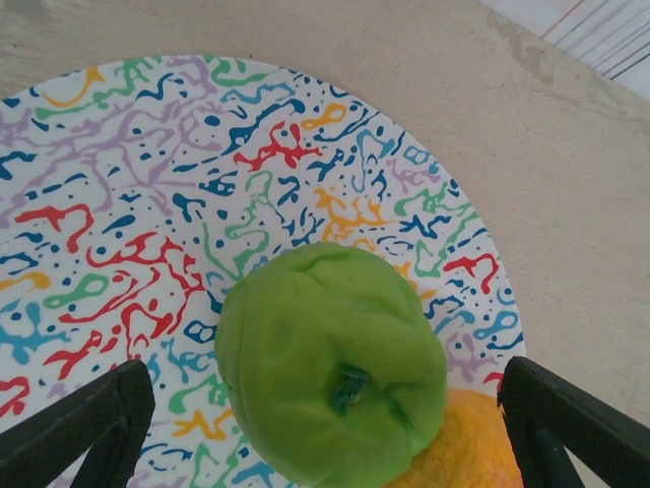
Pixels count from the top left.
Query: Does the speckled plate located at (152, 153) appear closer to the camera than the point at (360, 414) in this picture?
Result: nope
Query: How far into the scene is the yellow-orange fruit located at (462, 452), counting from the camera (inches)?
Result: 4.4 in
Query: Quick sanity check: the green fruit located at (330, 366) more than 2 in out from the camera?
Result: yep
